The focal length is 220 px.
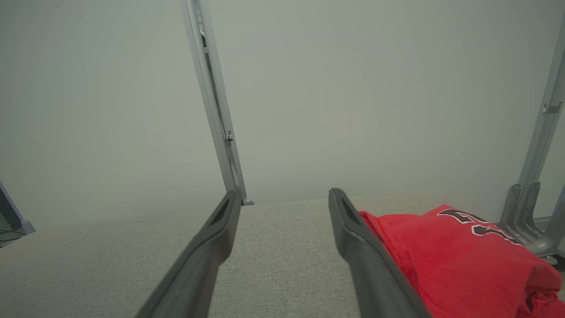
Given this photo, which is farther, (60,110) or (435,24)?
(60,110)

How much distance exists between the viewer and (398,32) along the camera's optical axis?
595 mm

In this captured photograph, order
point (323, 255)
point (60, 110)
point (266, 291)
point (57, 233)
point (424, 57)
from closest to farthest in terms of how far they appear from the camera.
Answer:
point (266, 291) → point (323, 255) → point (57, 233) → point (424, 57) → point (60, 110)

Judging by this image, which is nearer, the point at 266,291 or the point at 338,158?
the point at 266,291

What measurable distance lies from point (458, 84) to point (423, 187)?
34.0 centimetres

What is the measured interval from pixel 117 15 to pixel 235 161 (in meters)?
0.558

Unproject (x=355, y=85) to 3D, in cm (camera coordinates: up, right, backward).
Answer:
(27.6, 22.2, -65.6)

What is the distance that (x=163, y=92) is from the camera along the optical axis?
694 mm

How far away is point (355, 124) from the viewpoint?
2.290 ft

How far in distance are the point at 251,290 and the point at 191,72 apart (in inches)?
25.83

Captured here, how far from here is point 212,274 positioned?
0.073 m

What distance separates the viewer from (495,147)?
2.233ft

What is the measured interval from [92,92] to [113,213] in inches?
18.46

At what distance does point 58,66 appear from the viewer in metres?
0.679

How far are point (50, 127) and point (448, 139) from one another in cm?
139.0

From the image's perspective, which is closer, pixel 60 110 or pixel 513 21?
pixel 513 21

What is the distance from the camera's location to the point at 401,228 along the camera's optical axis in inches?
10.88

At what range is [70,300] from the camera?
0.293m

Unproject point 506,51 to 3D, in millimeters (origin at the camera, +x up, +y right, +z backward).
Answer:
(354, 639, -581)

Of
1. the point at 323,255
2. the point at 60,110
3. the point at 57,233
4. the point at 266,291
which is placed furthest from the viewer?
the point at 60,110

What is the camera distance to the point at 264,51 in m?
0.644

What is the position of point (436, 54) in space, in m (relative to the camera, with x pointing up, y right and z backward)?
(0.347, 0.442, -0.605)

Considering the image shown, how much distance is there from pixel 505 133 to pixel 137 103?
119.8cm
